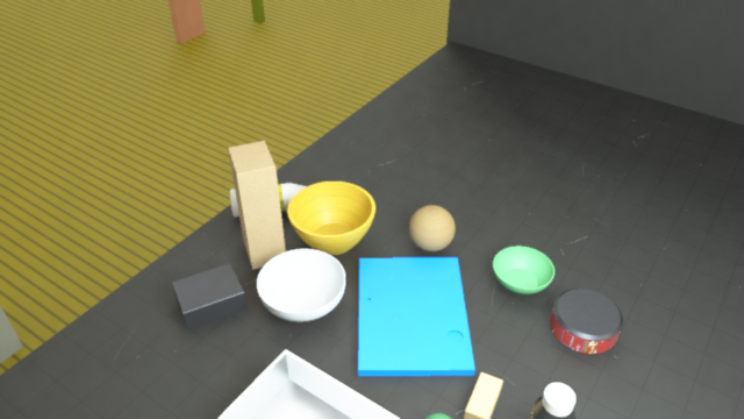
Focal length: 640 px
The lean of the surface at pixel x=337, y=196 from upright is 22°.
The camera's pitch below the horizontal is 40°.
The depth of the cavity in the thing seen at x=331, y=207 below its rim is 2 inches.
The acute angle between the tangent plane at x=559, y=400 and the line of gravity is 89°.
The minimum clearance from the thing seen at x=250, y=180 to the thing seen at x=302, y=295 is 1 inch.
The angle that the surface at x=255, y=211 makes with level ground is 90°.
